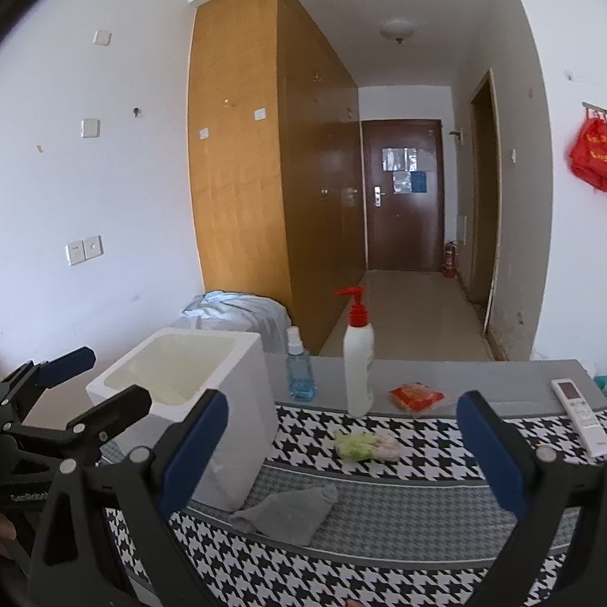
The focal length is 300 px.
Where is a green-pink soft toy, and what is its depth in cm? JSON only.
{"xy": [366, 444], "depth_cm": 34.5}
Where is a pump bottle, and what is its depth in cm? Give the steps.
Position in the image: (358, 362)
Edges: (343, 353), (373, 350)
Size in pixels = √((373 − 343)² + (353 − 350)²) = 30 px
Actual size ≈ 4.2 cm
Distance = focal length × actual size ÷ size in pixels = 300 × 4.2 ÷ 30 = 42.0 cm
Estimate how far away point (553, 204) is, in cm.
96.6
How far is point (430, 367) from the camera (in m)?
0.538
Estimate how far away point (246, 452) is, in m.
0.303
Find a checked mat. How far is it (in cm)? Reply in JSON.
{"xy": [437, 549], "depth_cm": 21.8}
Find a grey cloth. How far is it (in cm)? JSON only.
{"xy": [288, 509], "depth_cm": 26.6}
